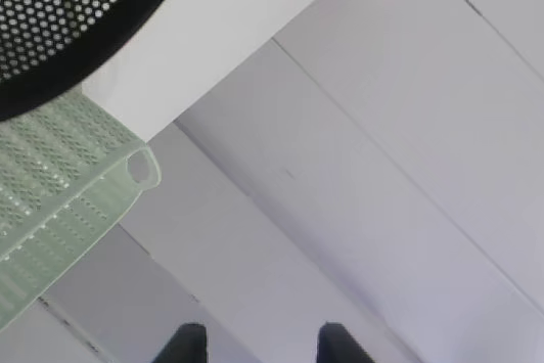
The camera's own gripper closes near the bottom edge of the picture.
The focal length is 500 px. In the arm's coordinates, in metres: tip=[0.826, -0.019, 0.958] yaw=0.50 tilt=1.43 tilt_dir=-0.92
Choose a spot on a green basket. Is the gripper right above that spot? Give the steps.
Green basket: pixel (25, 191)
Where the gripper would land: (8, 128)
Gap right in the picture ~ -0.052 m, ignoring height (the point only appears right of the landing spot because of the viewpoint)
Gap up in the picture ~ -0.116 m
Picture right, in the arm's axes = (cos(yaw), sin(yaw)) = (cos(0.50), sin(0.50)) = (0.878, 0.479)
Picture up, in the arm's axes = (-sin(yaw), cos(yaw)) = (-0.479, 0.878)
Move = gap right * picture right + gap up * picture up = -0.052 * (0.878, 0.479) + (-0.116) * (-0.479, 0.878) = (0.010, -0.127) m
Goal = tip + move = (0.826, -0.019) + (0.010, -0.127) = (0.836, -0.146) m
Length of the move = sqrt(0.010**2 + (-0.127)**2) = 0.127 m
Lined up (within 0.02 m)? 0.127 >= 0.02, so no
